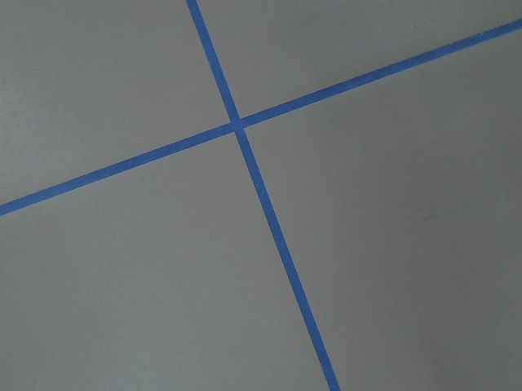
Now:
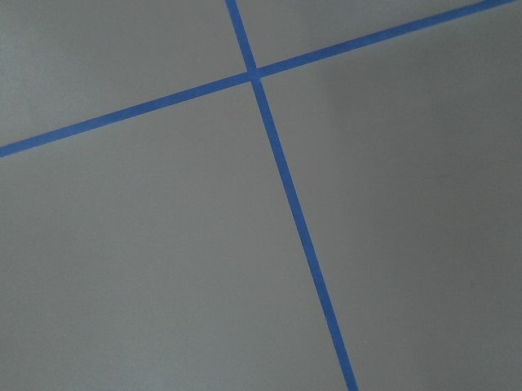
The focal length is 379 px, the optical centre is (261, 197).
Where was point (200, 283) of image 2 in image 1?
[193, 337]
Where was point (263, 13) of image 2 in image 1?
[243, 63]
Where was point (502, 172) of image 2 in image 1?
[490, 210]
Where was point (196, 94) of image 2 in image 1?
[181, 147]
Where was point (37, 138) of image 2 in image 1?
[23, 200]
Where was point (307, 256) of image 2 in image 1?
[299, 304]
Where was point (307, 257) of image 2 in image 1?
[300, 305]
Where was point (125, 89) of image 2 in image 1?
[109, 146]
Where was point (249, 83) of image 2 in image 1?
[232, 134]
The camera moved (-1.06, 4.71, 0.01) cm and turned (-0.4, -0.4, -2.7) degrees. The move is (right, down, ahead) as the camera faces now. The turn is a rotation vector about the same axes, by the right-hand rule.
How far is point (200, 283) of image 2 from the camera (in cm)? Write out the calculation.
Match in image 1: (193, 337)
Lens distortion: small
With the camera's turn undone = (193, 337) rotated by (0.4, 0.4, 2.7) degrees = (189, 331)
Disparity in y = 331 − 283 = 48 px
Pixels from centre = 331 − 197 = 134 px
Depth = (focal length × move down − pixels from centre × move ahead) ÷ disparity = (379 × 4.71 − 134 × 0.01) ÷ 48 = (1785.09 − 1.34) ÷ 48 = 1783.75 ÷ 48 = 37.2 cm
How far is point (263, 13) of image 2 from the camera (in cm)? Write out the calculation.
Match in image 1: (243, 63)
Lens distortion: small
With the camera's turn undone = (243, 63) rotated by (0.4, 0.4, 2.7) degrees = (252, 59)
Disparity in y = 59 − 13 = 46 px
Pixels from centre = 59 − 197 = -138 px
Depth = (focal length × move down − pixels from centre × move ahead) ÷ disparity = (379 × 4.71 − (-138) × 0.01) ÷ 46 = (1785.09 − (-1.38)) ÷ 46 = 1786.47 ÷ 46 = 38.8 cm
